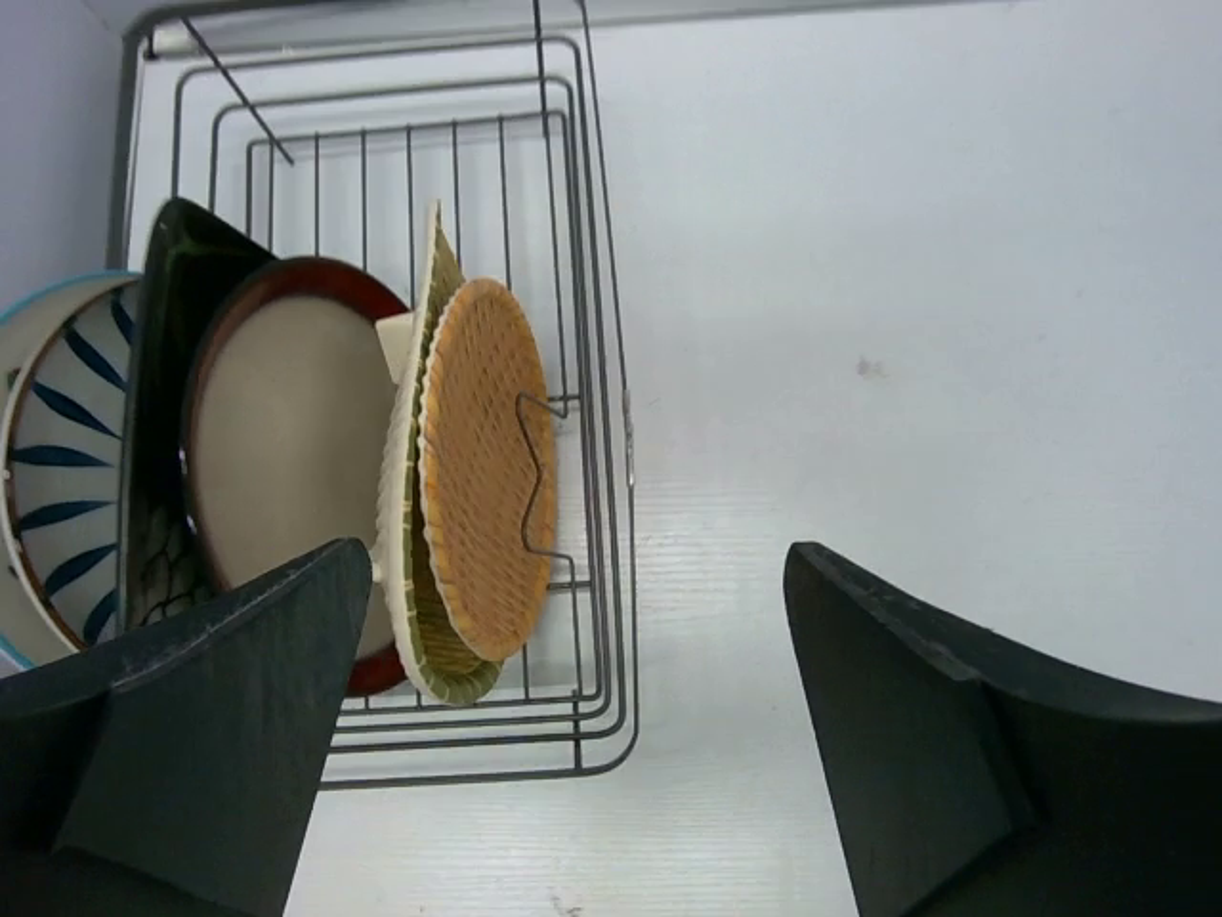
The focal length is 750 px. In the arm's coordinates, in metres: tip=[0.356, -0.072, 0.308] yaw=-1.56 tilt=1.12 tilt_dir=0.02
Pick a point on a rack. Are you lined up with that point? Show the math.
Rack: pixel (619, 574)
Spot straight below the gripper: (611, 615)
Offset right in the image ≈ 0.004 m
Offset up in the image ≈ 0.024 m
Image right, in the arm's axes = (cos(yaw), sin(yaw)) = (cos(-1.56), sin(-1.56)) = (0.011, -1.000)
Image up, in the arm's axes = (-sin(yaw), cos(yaw)) = (1.000, 0.011)
Move = offset right * image right + offset up * image up = 0.004 * (0.011, -1.000) + 0.024 * (1.000, 0.011) = (0.024, -0.004) m
New position = tip + move = (0.356, -0.072) + (0.024, -0.004) = (0.380, -0.076) m
Distance to move = sqrt(0.024^2 + (-0.004)^2) = 0.024 m
Lined up (within 0.02 m)? 0.024 >= 0.02, so no
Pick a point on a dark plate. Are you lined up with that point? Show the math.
Dark plate: pixel (168, 438)
Spot straight below the gripper: (611, 615)
Offset right in the image ≈ -0.153 m
Offset up in the image ≈ 0.054 m
Image right, in the arm's axes = (cos(yaw), sin(yaw)) = (cos(-1.56), sin(-1.56)) = (0.011, -1.000)
Image up, in the arm's axes = (-sin(yaw), cos(yaw)) = (1.000, 0.011)
Move = offset right * image right + offset up * image up = -0.153 * (0.011, -1.000) + 0.054 * (1.000, 0.011) = (0.052, 0.154) m
New position = tip + move = (0.356, -0.072) + (0.052, 0.154) = (0.408, 0.082) m
Distance to move = sqrt(0.052^2 + 0.154^2) = 0.163 m
Lined up (within 0.02 m)? 0.163 >= 0.02, so no
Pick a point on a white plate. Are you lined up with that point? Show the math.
White plate: pixel (58, 459)
Spot straight below the gripper: (611, 615)
Offset right in the image ≈ -0.212 m
Offset up in the image ≈ 0.052 m
Image right, in the arm's axes = (cos(yaw), sin(yaw)) = (cos(-1.56), sin(-1.56)) = (0.011, -1.000)
Image up, in the arm's axes = (-sin(yaw), cos(yaw)) = (1.000, 0.011)
Move = offset right * image right + offset up * image up = -0.212 * (0.011, -1.000) + 0.052 * (1.000, 0.011) = (0.050, 0.213) m
New position = tip + move = (0.356, -0.072) + (0.050, 0.213) = (0.406, 0.141) m
Distance to move = sqrt(0.050^2 + 0.213^2) = 0.219 m
Lined up (within 0.02 m)? 0.219 >= 0.02, so no
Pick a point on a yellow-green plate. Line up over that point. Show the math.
Yellow-green plate: pixel (434, 640)
Spot straight below the gripper: (611, 615)
Offset right in the image ≈ -0.067 m
Offset up in the image ≈ -0.015 m
Image right, in the arm's axes = (cos(yaw), sin(yaw)) = (cos(-1.56), sin(-1.56)) = (0.011, -1.000)
Image up, in the arm's axes = (-sin(yaw), cos(yaw)) = (1.000, 0.011)
Move = offset right * image right + offset up * image up = -0.067 * (0.011, -1.000) + (-0.015) * (1.000, 0.011) = (-0.016, 0.067) m
New position = tip + move = (0.356, -0.072) + (-0.016, 0.067) = (0.340, -0.005) m
Distance to move = sqrt((-0.016)^2 + 0.067^2) = 0.069 m
Lined up before moving (within 0.02 m)? 0.069 >= 0.02, so no
